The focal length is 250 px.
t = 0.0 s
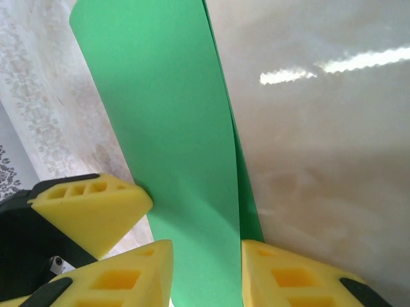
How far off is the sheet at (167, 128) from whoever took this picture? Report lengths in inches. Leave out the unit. 4.2
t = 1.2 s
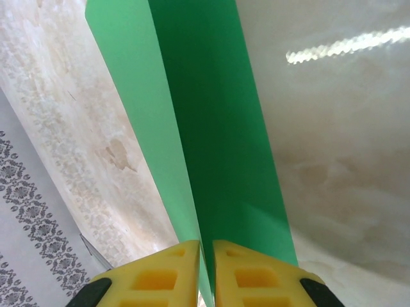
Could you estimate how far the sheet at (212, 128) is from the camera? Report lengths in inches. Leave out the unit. 3.3
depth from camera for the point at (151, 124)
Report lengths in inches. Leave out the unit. 4.5
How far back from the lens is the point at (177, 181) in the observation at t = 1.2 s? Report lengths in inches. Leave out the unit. 4.4
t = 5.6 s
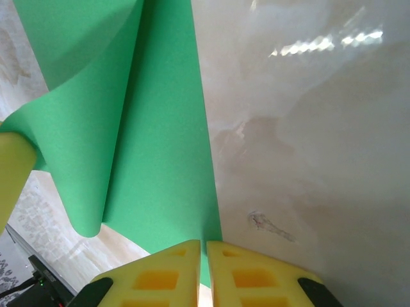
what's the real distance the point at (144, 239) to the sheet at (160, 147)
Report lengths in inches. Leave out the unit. 2.4
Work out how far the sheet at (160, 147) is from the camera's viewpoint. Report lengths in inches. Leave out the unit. 3.3
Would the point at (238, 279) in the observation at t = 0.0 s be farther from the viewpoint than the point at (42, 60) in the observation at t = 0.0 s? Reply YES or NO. NO
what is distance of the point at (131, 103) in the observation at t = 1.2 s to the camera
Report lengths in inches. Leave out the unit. 5.1
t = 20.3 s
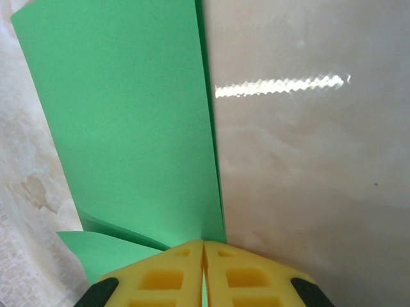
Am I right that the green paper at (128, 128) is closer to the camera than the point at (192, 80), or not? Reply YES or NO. NO
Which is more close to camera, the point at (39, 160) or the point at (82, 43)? point at (82, 43)
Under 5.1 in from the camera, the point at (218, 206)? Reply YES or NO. YES
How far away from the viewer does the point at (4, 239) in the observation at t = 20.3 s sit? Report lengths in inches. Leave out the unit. 10.7
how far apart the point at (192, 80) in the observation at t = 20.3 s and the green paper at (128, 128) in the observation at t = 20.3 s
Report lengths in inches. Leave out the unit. 1.4
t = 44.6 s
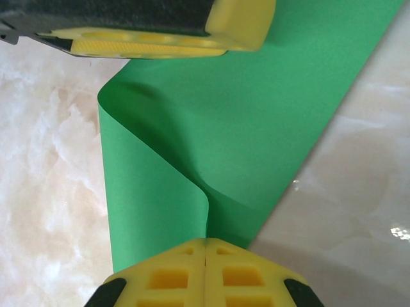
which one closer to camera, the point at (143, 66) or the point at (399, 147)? point at (399, 147)
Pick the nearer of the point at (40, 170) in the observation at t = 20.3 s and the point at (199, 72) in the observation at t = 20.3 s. point at (199, 72) in the observation at t = 20.3 s
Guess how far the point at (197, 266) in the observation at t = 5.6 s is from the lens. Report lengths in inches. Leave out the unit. 2.8
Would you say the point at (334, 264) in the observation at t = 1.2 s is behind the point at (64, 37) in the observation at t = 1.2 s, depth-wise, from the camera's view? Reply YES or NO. NO
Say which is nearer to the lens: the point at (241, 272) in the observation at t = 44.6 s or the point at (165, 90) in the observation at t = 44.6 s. point at (241, 272) in the observation at t = 44.6 s
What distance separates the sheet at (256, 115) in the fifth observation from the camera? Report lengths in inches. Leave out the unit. 3.8
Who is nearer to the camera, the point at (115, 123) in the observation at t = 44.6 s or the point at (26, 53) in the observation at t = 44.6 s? point at (115, 123) in the observation at t = 44.6 s
